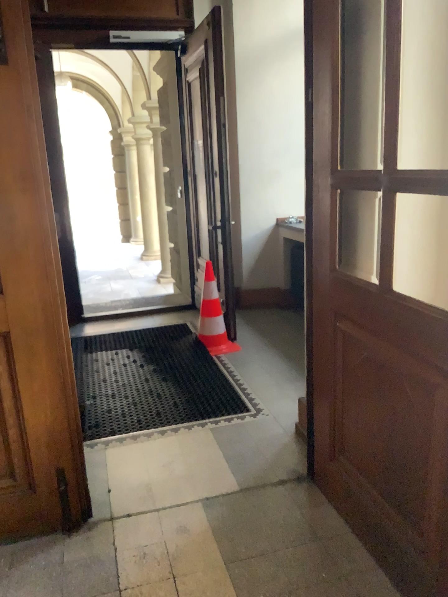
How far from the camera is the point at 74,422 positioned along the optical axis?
2.07 metres

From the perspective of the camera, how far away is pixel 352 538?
2.00m

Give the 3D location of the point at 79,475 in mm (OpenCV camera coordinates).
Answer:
(-616, 789, 2145)

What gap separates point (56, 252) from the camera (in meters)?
1.89

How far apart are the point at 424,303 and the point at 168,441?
1.78 metres

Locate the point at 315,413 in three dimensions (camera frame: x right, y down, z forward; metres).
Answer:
(0.42, 0.55, 2.29)

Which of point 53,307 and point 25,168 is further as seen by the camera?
point 53,307

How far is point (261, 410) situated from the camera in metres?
3.11

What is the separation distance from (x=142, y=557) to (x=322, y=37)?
2137mm

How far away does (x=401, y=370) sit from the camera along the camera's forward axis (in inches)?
62.8

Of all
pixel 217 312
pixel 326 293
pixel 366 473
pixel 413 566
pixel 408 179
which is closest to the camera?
pixel 408 179

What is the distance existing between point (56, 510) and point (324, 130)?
6.33 feet

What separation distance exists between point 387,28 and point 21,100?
1.22 m

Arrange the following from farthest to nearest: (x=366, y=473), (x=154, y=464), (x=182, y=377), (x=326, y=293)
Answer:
1. (x=182, y=377)
2. (x=154, y=464)
3. (x=326, y=293)
4. (x=366, y=473)

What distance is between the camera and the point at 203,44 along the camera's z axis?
4.12 meters

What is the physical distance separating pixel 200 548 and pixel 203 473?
0.50 m

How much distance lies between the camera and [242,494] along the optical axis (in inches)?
91.3

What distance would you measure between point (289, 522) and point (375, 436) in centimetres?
62

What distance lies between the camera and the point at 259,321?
4844 millimetres

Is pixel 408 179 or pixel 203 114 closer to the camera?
pixel 408 179

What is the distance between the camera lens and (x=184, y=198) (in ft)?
15.7

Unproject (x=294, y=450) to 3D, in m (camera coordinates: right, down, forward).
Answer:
(0.37, 0.83, 2.64)

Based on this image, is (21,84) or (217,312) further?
(217,312)
